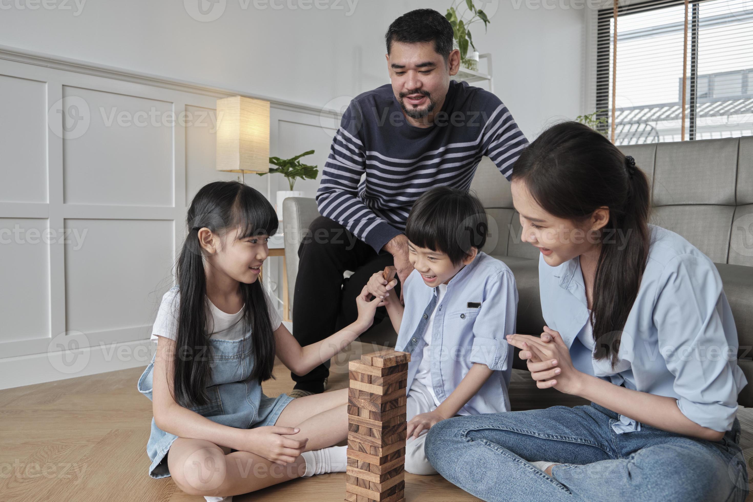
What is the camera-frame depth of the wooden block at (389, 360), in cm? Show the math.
Opposite edges: (372, 359), (410, 359)
True size parallel to the image plane ≈ 6.2 cm
Apparent size = 410 - 372 = 38 px
Focal length ≈ 560 px
Depth = focal length × true size / apparent size = 560 × 6.2 / 38 = 91.4 cm
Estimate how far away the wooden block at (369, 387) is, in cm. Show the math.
Opposite edges: (349, 383), (393, 391)
True size parallel to the image plane ≈ 7.3 cm
Apparent size = √((393 - 349)² + (391 - 383)²) = 45 px
Depth = focal length × true size / apparent size = 560 × 7.3 / 45 = 90.8 cm
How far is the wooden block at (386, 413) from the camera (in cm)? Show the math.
Opposite edges: (366, 417), (406, 410)
True size parallel to the image plane ≈ 6.5 cm
Apparent size = √((406 - 366)² + (417 - 410)²) = 41 px
Depth = focal length × true size / apparent size = 560 × 6.5 / 41 = 88.8 cm
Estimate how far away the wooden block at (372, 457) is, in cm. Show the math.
Opposite edges: (347, 454), (404, 455)
True size parallel to the image plane ≈ 9.5 cm
Apparent size = √((404 - 347)² + (455 - 454)²) = 57 px
Depth = focal length × true size / apparent size = 560 × 9.5 / 57 = 93.3 cm
